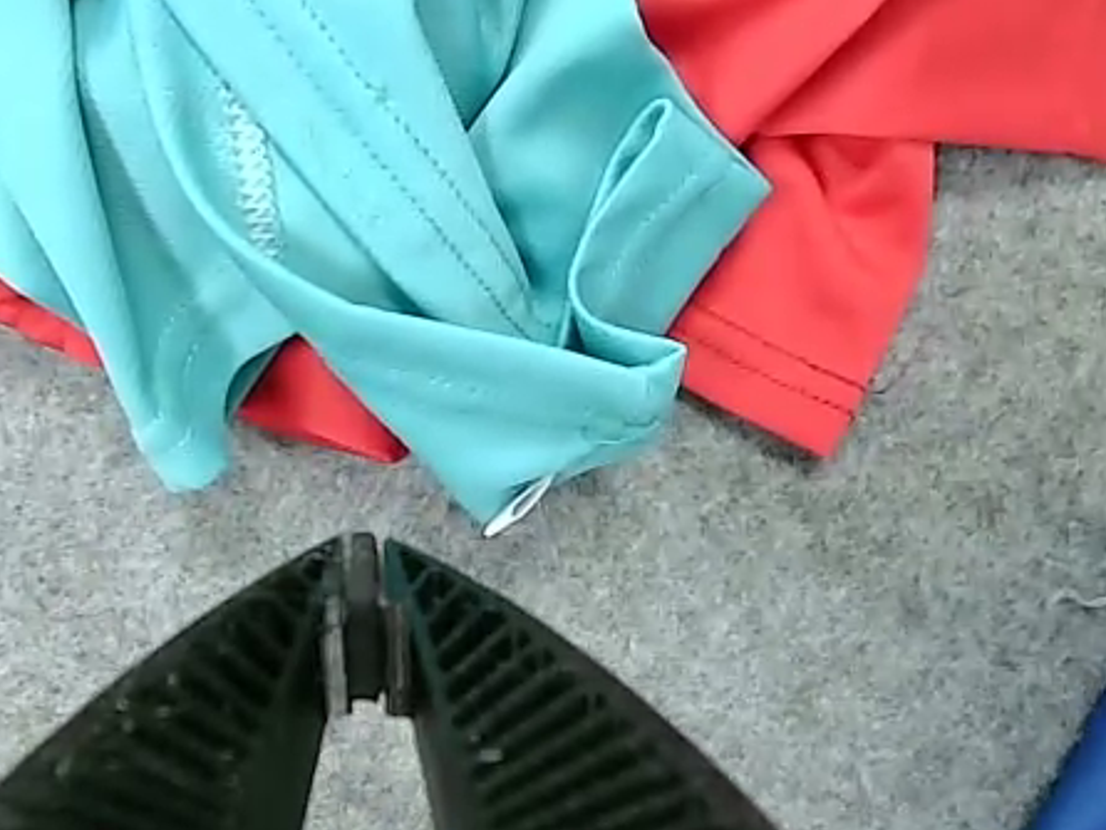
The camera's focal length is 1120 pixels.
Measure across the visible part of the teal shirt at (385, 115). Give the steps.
True span: about 12.3 cm
Opposite edges: (5, 281), (635, 8)
Apparent span = sqrt((635 - 5)^2 + (281 - 8)^2) = 687 px
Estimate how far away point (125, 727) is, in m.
0.10
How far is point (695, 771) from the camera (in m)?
0.09
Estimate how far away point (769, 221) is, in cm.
24.1
